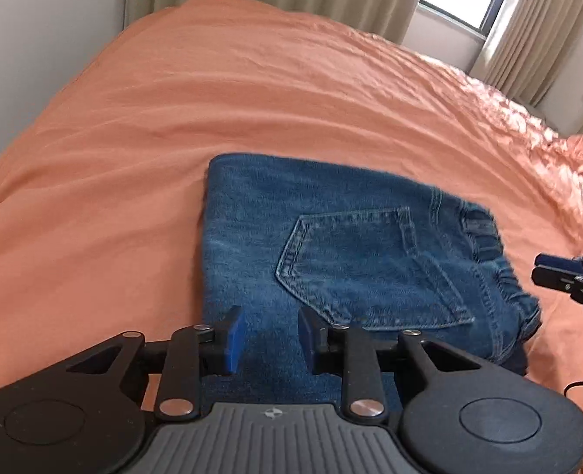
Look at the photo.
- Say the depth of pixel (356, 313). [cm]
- approx. 19.7 cm
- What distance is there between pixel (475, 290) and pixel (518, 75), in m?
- approx. 1.932 m
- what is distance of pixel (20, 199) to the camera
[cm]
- approx. 20.7 cm
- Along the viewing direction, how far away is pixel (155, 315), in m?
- approx. 0.197 m
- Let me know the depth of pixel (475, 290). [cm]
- approx. 24.7 cm
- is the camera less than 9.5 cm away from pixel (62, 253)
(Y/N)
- N
